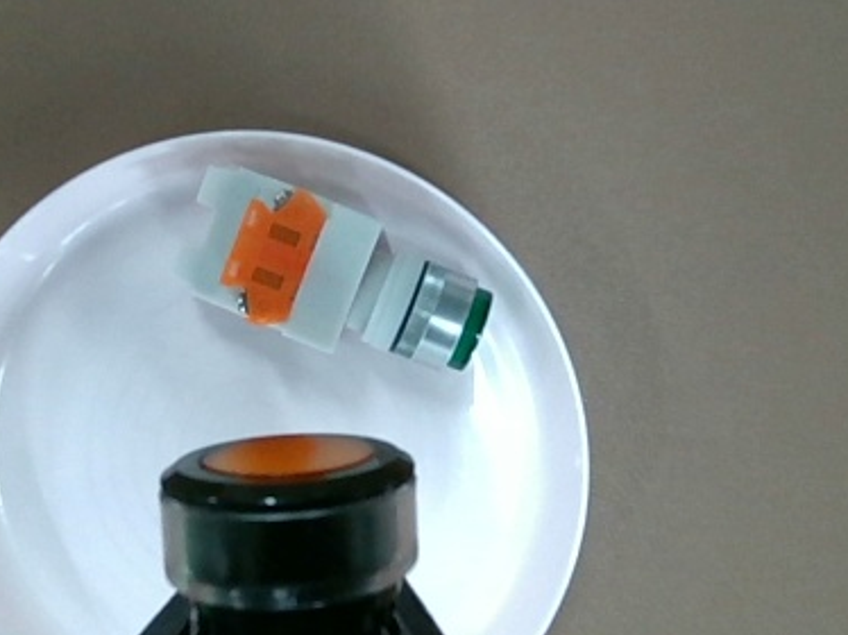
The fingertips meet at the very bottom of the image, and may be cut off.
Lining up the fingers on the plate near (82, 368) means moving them 7 cm left and 3 cm up.
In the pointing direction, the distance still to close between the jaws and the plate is 10 cm.
